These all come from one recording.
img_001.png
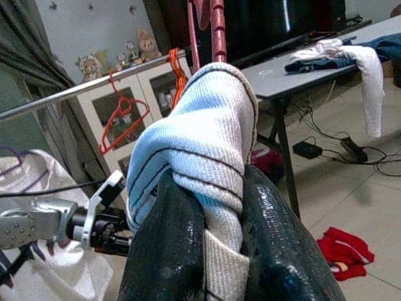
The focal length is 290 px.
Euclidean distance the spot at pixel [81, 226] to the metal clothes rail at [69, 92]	0.431m
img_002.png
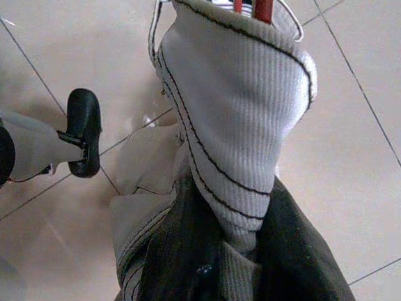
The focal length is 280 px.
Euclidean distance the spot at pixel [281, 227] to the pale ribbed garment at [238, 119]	0.025m
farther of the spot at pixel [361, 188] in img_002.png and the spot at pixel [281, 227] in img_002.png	The spot at pixel [361, 188] in img_002.png
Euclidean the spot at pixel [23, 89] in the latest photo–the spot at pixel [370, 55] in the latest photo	0.757m
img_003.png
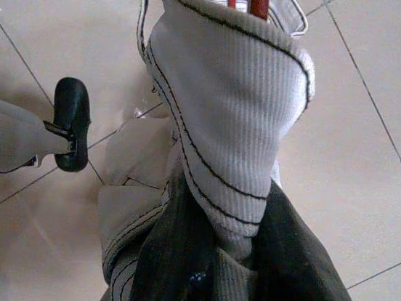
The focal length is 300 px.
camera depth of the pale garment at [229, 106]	0.058m
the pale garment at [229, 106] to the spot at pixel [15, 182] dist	0.712m
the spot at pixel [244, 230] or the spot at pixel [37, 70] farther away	The spot at pixel [37, 70]
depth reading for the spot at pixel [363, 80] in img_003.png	0.612m
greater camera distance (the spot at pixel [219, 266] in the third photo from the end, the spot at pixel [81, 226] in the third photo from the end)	The spot at pixel [81, 226] in the third photo from the end
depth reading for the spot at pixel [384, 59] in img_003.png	0.604m
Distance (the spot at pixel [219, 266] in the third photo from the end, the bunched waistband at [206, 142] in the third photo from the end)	0.027m
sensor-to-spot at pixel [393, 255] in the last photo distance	0.689m
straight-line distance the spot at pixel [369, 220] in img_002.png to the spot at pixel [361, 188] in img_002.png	0.083m
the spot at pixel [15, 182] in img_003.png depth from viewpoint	0.635m
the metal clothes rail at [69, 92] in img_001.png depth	0.726m
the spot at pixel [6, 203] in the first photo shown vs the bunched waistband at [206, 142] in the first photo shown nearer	The bunched waistband at [206, 142] in the first photo shown
